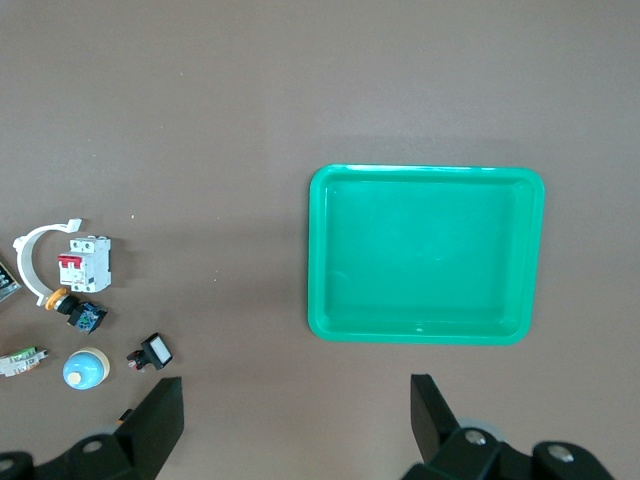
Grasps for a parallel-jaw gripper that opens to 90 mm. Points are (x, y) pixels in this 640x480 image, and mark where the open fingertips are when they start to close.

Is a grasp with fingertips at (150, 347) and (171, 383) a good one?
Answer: No

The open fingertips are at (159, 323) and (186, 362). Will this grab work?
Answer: No

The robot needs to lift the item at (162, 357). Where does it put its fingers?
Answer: [[141, 333], [165, 371]]

